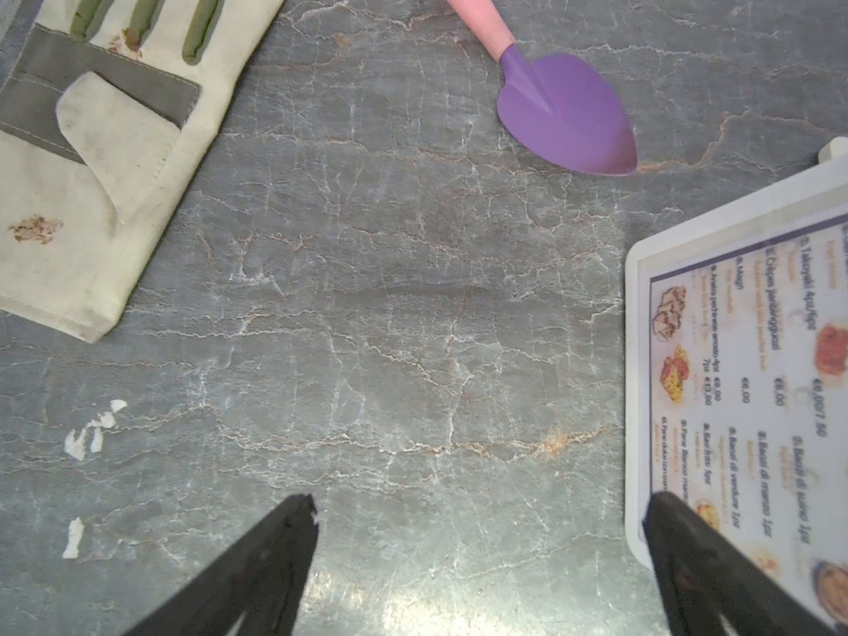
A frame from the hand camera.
My fingers need to get to the pink handle @ (486,32). Left or right, up or down, forward or back, by how much each? 10 millimeters to the right, 136 millimeters up, 224 millimeters forward
Along the tool's pointing axis, how far past the tip is the work glove @ (98,131)? 183 millimeters
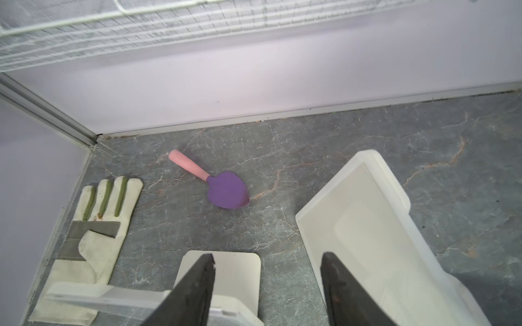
Along the tool's pointing axis, how far past the tip is the purple trowel @ (227,188)? 263 millimeters
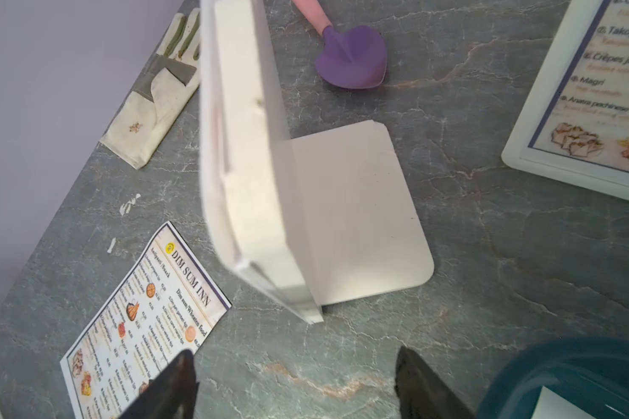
Along the tool's pointing axis, how far past the tip is the purple trowel @ (352,60)? 277 millimeters
